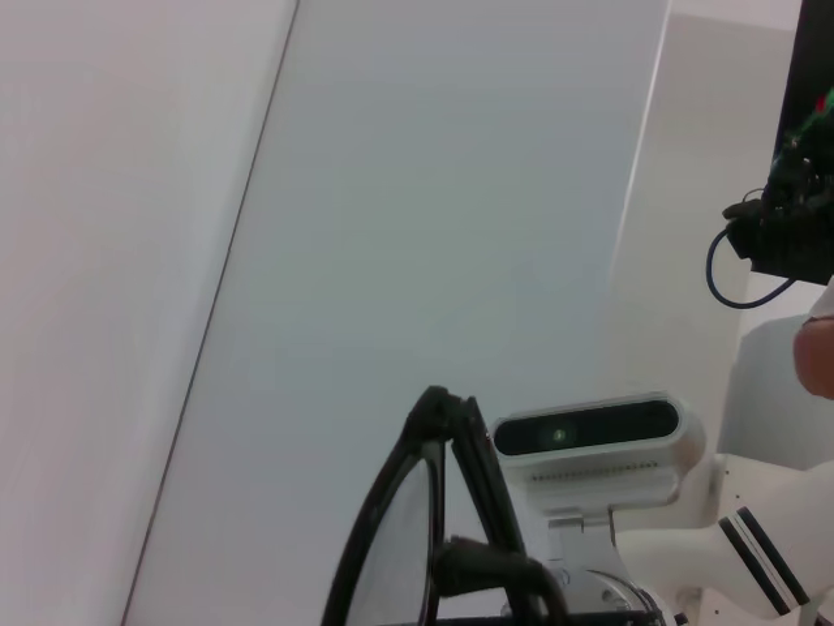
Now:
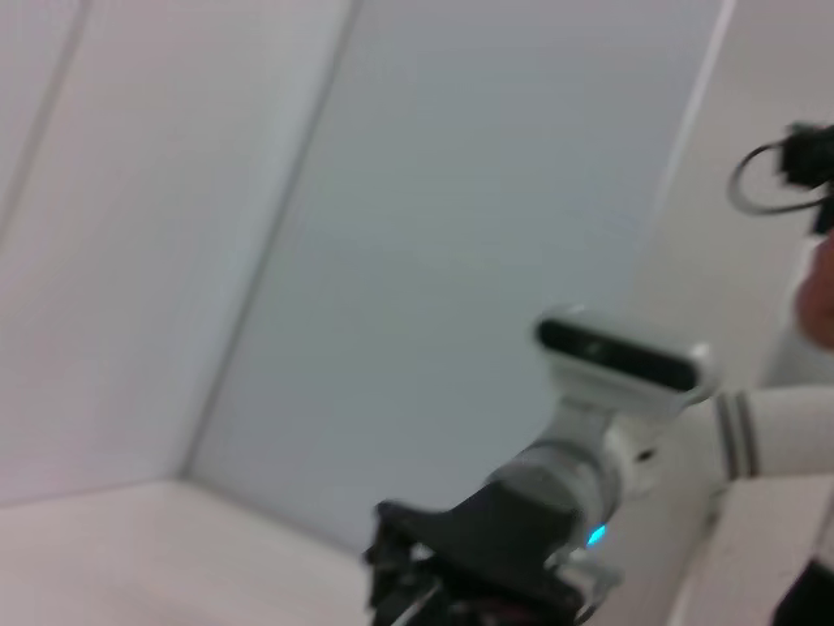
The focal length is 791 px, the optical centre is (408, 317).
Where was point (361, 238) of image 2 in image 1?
[302, 332]
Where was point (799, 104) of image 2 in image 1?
[719, 147]
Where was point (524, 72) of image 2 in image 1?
[455, 139]
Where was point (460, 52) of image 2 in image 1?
[385, 126]
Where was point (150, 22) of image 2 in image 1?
[33, 122]
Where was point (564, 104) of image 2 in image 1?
[502, 168]
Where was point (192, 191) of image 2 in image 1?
[103, 305]
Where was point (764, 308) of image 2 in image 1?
[718, 351]
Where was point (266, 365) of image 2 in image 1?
[210, 488]
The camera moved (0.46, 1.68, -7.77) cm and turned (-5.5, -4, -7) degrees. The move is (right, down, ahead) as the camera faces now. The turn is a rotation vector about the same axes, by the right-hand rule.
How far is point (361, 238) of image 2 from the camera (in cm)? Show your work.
Same point in image 1: (302, 332)
Lens distortion: small
Corrected for the turn = (302, 332) rotated by (5.5, 4, 7) degrees = (361, 247)
Parallax in y = 247 − 238 = 9 px, too small to triangulate
Depth ≈ 88.6 cm
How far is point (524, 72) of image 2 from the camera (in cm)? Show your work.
Same point in image 1: (455, 139)
Lens distortion: small
Corrected for the turn = (455, 139) rotated by (5.5, 4, 7) degrees = (540, 66)
Parallax in x = 540 − 524 = 16 px
Pixels from centre = 540 − 408 = 132 px
Depth = (focal length × move right − pixels from centre × move ahead) / parallax = (791 × 0.46 − 132 × (-7.77)) / 16 = (363.86 − (-1025.64)) / 16 = 1389.5 / 16 = 86.8 cm
